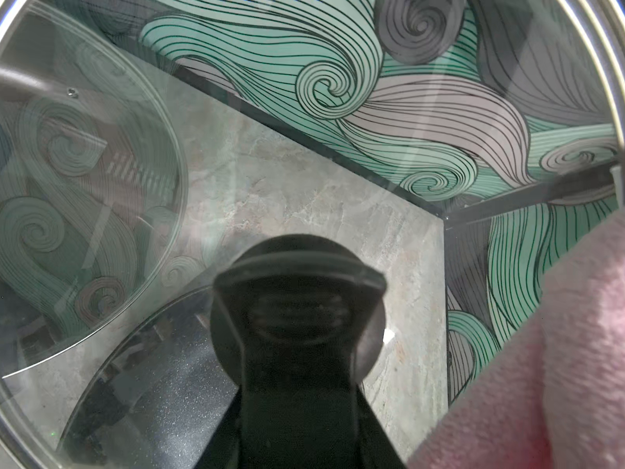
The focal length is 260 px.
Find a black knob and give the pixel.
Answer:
[295, 292]

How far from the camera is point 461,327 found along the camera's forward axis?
61.9cm

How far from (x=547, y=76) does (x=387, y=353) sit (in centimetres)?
47.5

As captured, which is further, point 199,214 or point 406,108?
point 406,108

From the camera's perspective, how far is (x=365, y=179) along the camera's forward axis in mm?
574

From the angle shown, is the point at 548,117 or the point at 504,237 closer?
the point at 548,117

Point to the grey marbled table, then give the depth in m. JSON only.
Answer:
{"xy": [294, 194], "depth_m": 0.470}

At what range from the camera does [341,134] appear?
0.52m

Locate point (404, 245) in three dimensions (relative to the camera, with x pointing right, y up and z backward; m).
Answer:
(0.200, -0.023, -0.587)

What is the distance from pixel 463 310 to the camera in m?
0.64

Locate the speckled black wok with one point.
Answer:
[156, 405]

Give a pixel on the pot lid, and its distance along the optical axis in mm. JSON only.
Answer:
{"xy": [253, 170], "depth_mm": 441}

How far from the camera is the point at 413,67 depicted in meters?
0.40

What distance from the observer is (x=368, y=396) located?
0.45 m

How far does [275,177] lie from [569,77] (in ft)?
1.49

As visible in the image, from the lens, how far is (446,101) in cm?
44.4

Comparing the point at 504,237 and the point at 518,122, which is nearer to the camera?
the point at 518,122

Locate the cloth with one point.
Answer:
[578, 345]

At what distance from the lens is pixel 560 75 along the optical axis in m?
0.40

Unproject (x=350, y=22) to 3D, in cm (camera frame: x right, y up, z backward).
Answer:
(4.9, 26.2, -35.5)

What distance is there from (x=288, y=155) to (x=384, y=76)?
19.5cm

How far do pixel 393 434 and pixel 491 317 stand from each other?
1.191ft
